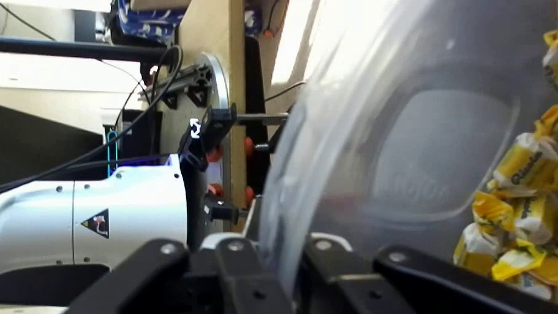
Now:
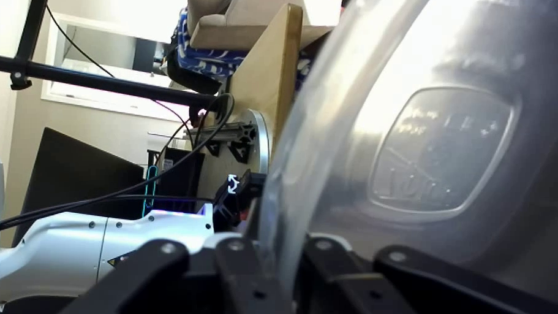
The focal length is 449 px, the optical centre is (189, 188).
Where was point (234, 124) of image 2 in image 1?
[189, 69]
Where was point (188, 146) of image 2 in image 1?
[145, 106]
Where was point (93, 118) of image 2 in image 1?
[41, 97]
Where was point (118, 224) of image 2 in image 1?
[86, 185]
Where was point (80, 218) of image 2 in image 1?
[47, 186]
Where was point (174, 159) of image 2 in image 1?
[132, 120]
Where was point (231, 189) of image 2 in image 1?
[194, 134]
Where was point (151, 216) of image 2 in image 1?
[118, 174]
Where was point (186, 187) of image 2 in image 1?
[148, 145]
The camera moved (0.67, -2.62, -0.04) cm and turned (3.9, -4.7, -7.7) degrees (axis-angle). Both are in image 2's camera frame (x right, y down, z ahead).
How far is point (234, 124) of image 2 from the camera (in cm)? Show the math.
In image 1: (189, 69)
Lens distortion: small
With the camera's turn undone = (189, 69) rotated by (-3.9, 4.7, 7.7) degrees = (239, 104)
Disparity in y = 104 - 124 = -20 px
Pixels from centre = 104 - 188 = -84 px
Depth = (focal length × move down - pixels from centre × move ahead) / disparity = (449 × (-2.62) - (-84) × (-0.04)) / (-20) = (-1176.38 - 3.36) / (-20) = -1179.74 / (-20) = 59.0 cm
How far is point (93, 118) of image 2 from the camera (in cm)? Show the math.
In image 1: (41, 97)
Lens distortion: small
With the camera's turn undone = (41, 97) rotated by (-3.9, 4.7, 7.7) degrees = (93, 114)
Disparity in y = 114 - 118 = -4 px, too small to triangulate
Depth by eye ≈ 475.5 cm
